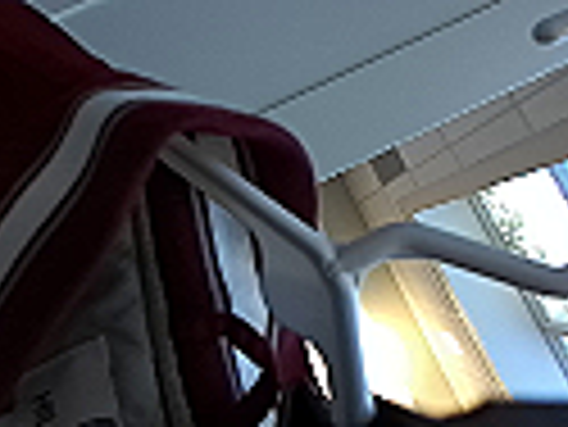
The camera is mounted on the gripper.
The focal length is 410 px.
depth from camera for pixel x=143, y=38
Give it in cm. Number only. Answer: 38.3
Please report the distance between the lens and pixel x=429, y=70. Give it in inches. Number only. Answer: 17.1
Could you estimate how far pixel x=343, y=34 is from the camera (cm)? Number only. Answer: 42.3
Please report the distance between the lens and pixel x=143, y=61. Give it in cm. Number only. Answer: 38.8
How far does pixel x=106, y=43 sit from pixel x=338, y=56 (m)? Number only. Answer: 0.228
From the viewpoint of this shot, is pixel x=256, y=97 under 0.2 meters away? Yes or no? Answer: No
